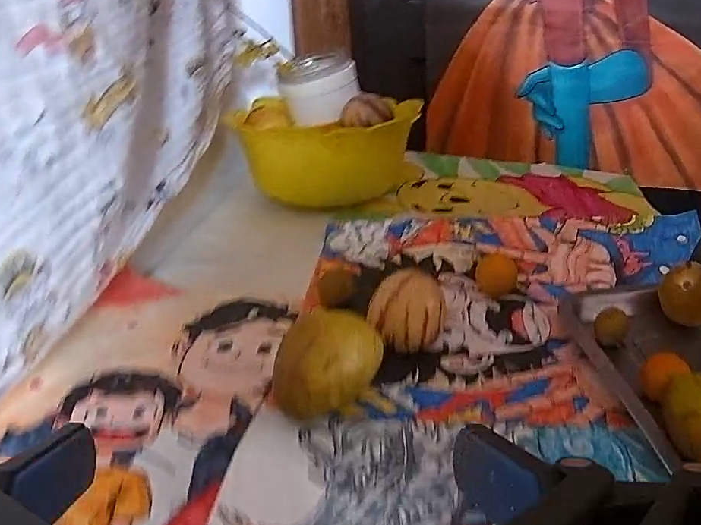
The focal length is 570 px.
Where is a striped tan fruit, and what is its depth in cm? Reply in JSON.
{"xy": [407, 309], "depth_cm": 33.8}
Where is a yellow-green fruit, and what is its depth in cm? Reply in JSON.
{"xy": [327, 362], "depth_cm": 28.7}
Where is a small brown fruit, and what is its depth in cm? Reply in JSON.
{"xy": [336, 286], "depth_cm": 41.3}
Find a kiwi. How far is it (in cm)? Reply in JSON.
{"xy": [688, 293], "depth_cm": 32.6}
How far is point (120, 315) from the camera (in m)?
0.412
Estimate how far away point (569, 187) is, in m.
0.616
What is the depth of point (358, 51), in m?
0.867
